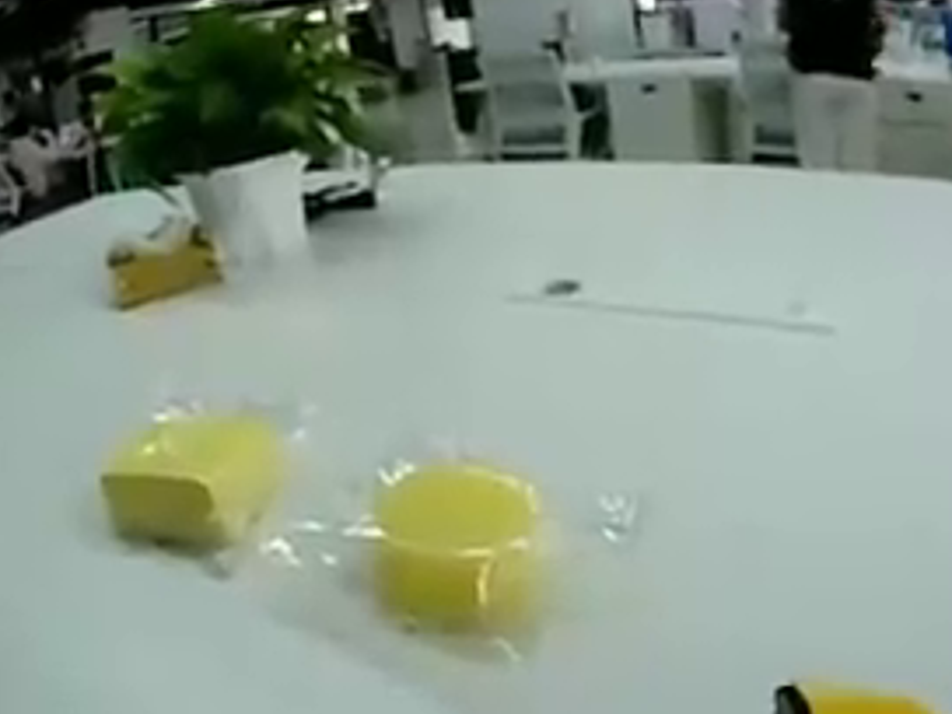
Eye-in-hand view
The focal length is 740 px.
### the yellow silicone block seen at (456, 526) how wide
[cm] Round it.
Around 7 centimetres, I'd say.

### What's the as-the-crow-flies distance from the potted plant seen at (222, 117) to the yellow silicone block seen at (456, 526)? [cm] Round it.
They're about 65 centimetres apart.

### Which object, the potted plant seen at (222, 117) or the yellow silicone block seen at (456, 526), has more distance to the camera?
The potted plant lies farther out.

